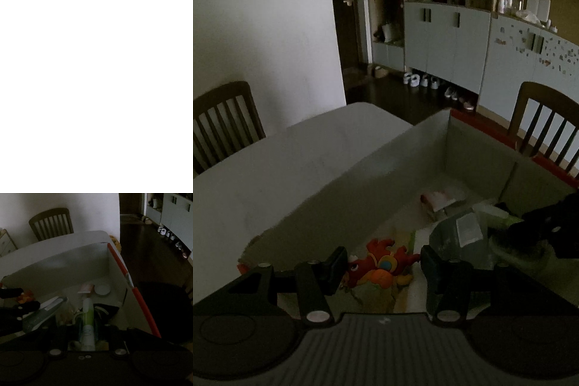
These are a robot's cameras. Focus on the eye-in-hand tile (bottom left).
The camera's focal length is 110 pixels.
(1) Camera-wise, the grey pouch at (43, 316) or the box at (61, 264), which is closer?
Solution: the grey pouch
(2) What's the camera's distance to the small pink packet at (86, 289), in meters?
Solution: roughly 0.25 meters
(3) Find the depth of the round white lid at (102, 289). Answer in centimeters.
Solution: roughly 27 centimeters
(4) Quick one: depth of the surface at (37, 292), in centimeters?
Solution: roughly 27 centimeters
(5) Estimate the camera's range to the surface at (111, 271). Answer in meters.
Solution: roughly 0.25 meters
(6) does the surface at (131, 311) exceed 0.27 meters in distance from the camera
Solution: no
